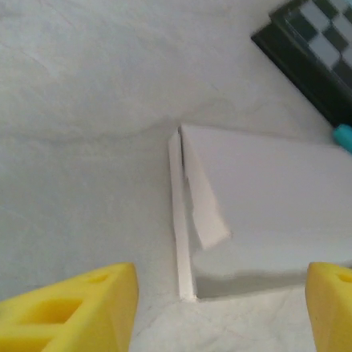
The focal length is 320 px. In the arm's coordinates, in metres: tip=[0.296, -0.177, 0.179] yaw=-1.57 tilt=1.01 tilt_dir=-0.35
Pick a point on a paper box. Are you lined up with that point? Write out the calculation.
Paper box: at (287, 199)
Spot straight below the gripper: (110, 302)
Gap right in the picture ≈ 0.092 m
Gap up in the picture ≈ 0.063 m
Picture right, in the arm's axes = (cos(yaw), sin(yaw)) = (cos(-1.57), sin(-1.57)) = (0.001, -1.000)
Picture up, in the arm's axes = (-sin(yaw), cos(yaw)) = (1.000, 0.001)
Move = gap right × picture right + gap up × picture up = 0.092 × (0.001, -1.000) + 0.063 × (1.000, 0.001) = (0.063, -0.092) m
Target = tip + move = (0.296, -0.177) + (0.063, -0.092) = (0.359, -0.269) m
Length of the move = √(0.063² + (-0.092)²) = 0.112 m
Lined up (within 0.02 m)? 0.112 ≥ 0.02, so no
